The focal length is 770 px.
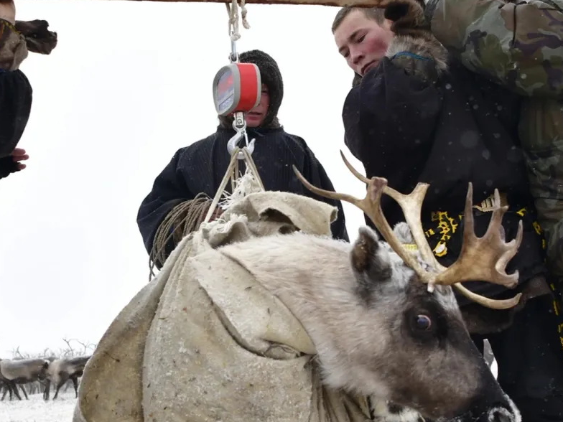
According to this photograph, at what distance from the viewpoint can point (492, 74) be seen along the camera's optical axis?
2.93 m

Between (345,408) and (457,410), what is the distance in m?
0.37

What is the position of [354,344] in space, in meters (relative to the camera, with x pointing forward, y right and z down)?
(2.58, 0.24, 0.44)

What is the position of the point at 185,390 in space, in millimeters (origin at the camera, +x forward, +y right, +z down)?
(2284, -289, 540)

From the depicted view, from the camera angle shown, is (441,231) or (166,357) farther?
(441,231)

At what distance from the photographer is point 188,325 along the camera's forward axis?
235 cm

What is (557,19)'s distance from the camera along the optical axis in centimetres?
283

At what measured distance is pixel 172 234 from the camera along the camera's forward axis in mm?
3866

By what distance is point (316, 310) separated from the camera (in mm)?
2592

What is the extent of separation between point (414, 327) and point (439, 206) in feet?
2.41

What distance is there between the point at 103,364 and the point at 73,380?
57.0 ft

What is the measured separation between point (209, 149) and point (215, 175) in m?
0.18

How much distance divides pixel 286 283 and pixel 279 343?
26cm

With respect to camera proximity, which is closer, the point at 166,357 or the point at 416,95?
the point at 166,357

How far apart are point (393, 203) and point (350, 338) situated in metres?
0.92

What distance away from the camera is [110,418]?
8.29 feet

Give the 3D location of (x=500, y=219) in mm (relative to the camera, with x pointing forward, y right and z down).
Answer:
(2644, 720, 34)

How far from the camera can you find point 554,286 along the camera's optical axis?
10.1ft

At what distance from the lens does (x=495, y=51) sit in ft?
9.39

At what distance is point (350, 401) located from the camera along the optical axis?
2669 millimetres
